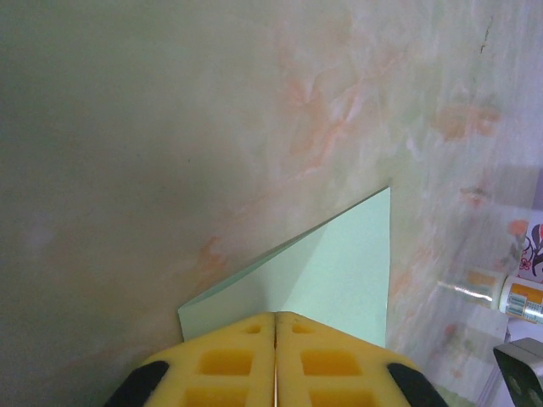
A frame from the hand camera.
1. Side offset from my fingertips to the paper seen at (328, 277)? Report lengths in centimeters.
Right: 1.8 cm.
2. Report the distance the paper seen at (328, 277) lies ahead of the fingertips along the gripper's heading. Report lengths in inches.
~0.8 in.
